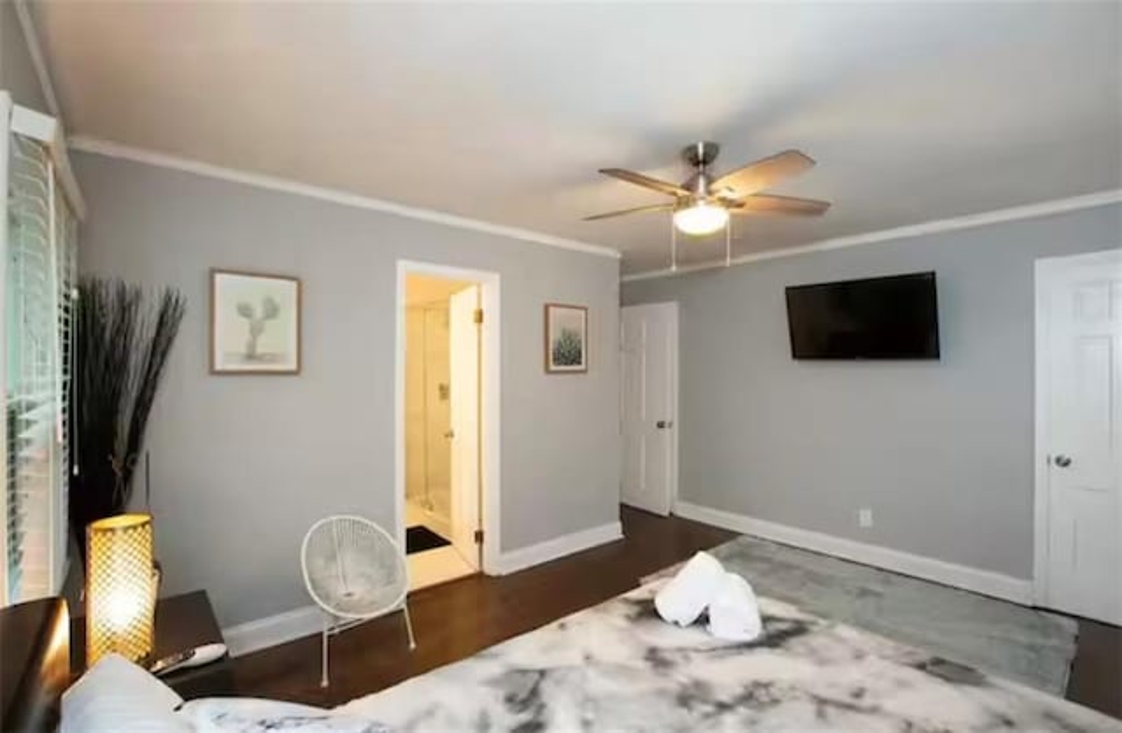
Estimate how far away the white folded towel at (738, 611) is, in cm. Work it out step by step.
Opposite edges: (734, 572), (734, 642)
Physical size ≈ 23.0 cm
Size in the image = 642 - 572 = 70 px
Focal length ≈ 560 px
Depth = focal length · physical size / size in the image = 560 · 23.0 / 70 = 184.0 cm
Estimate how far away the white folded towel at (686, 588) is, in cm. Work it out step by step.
Opposite edges: (663, 619), (720, 562)
Physical size ≈ 27.8 cm
Size in the image = √((720 - 663)² + (619 - 562)²) = 81 px
Depth = focal length · physical size / size in the image = 560 · 27.8 / 81 = 192.2 cm
